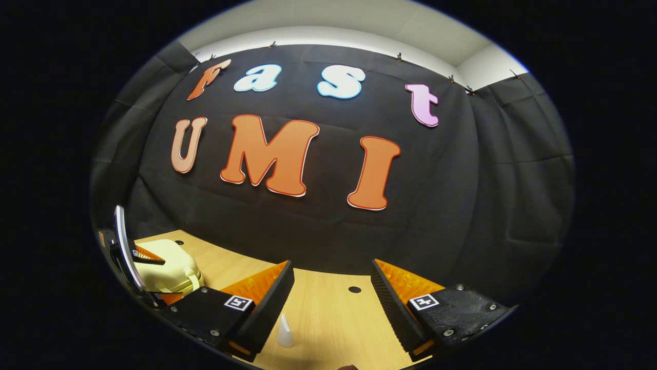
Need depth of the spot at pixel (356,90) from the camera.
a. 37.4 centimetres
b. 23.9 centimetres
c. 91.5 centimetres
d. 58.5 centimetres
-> d
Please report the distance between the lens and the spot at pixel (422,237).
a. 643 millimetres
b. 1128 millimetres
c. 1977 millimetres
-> a
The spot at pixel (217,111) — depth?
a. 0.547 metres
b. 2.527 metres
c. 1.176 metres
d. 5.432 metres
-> a
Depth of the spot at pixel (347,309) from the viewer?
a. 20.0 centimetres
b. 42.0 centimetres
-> b
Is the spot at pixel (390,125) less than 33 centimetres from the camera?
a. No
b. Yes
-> a
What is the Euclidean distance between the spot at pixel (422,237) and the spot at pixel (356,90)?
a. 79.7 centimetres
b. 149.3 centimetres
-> a
